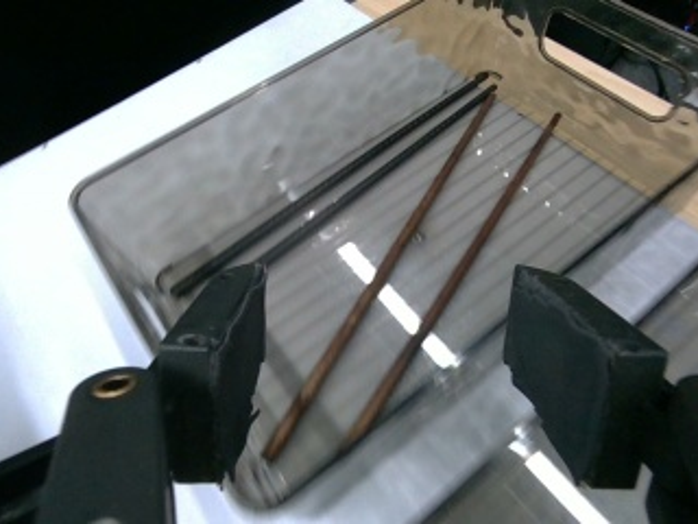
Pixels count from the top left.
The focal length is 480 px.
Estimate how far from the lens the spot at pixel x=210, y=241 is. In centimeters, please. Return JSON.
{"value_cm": 27}
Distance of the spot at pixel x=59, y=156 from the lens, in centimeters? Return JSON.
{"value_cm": 32}
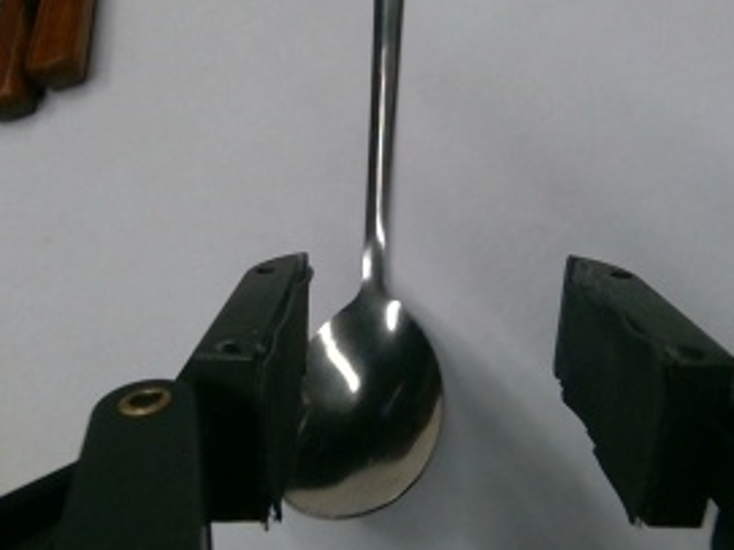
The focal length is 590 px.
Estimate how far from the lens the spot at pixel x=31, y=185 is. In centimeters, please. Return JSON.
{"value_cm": 17}
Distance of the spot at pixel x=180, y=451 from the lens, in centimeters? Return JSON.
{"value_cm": 6}
